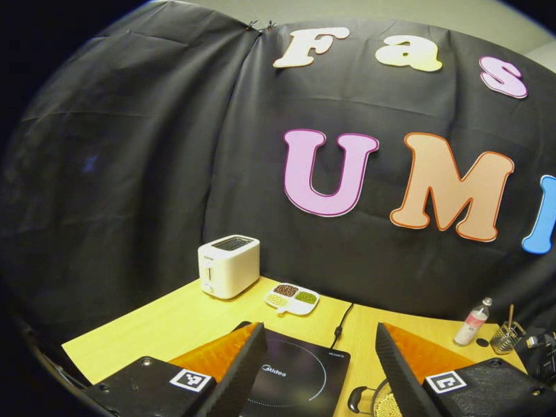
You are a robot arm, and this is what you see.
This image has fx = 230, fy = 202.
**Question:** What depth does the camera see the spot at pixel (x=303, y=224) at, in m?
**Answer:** 0.700 m, roughly.

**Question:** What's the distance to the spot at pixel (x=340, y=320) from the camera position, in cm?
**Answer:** Somewhere near 54.6 cm.

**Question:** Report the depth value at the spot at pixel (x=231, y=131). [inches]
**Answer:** I'd say 31.6 in.

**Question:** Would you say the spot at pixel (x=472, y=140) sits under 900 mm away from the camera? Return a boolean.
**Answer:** True

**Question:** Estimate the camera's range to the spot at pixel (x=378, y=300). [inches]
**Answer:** Looks like 24.0 in.

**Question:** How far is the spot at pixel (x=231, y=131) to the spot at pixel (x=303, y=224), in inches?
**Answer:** It comes to 19.1 in.

